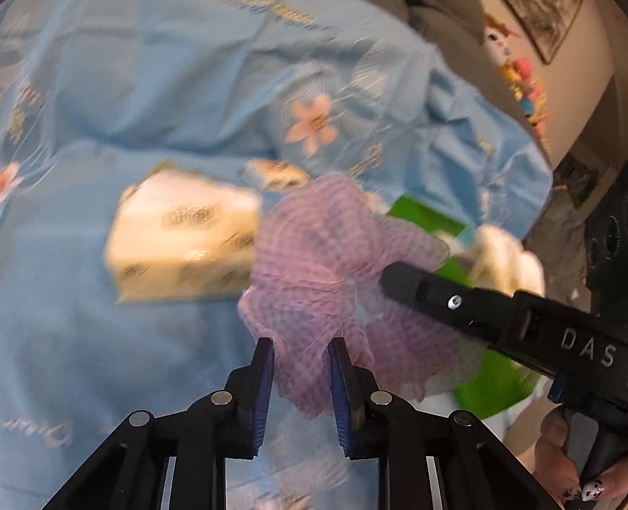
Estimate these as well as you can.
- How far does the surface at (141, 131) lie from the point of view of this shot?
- 11.6 inches.
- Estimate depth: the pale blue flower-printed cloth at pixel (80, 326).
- 5.6 inches.
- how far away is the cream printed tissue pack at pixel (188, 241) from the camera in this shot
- 6.8 inches.
